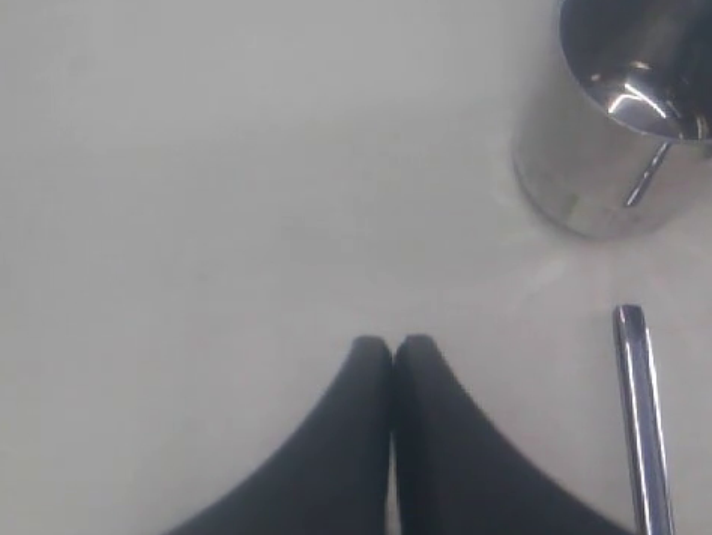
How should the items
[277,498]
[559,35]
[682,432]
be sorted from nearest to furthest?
[277,498]
[559,35]
[682,432]

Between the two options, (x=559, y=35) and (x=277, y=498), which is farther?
(x=559, y=35)

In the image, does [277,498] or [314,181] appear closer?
[277,498]

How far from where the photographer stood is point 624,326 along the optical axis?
257 millimetres

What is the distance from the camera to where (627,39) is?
0.826 feet

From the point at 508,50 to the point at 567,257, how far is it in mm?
94

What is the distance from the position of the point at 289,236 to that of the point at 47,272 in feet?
0.285

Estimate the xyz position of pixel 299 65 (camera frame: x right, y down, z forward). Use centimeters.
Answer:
(-2.3, -8.4, 30.3)

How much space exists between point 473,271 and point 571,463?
72 millimetres

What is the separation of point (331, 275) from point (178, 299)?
0.180ft

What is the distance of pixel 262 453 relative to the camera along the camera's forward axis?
0.824ft

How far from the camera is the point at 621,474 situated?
243 millimetres

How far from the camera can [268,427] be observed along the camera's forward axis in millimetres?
254

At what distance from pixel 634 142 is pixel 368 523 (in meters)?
0.162

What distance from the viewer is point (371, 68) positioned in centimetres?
30.1

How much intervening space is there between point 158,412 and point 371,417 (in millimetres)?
182

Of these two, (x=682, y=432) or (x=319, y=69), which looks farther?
(x=319, y=69)

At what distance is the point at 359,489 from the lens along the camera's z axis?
0.074 meters

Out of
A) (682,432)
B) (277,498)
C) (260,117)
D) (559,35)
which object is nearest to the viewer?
(277,498)

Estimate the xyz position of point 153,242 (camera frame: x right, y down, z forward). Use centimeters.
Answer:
(-7.4, -0.9, 27.8)

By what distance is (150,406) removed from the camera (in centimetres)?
25.8

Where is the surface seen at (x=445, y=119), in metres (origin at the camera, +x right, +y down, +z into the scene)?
(0.036, -0.059, 0.291)

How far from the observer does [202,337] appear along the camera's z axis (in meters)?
0.265
